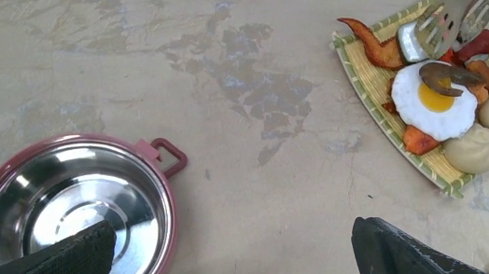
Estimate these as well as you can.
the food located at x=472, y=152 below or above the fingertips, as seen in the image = above
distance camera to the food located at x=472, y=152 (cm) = 41.1
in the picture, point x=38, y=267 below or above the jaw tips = below
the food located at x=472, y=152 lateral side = right
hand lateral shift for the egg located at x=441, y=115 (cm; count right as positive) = +19.4
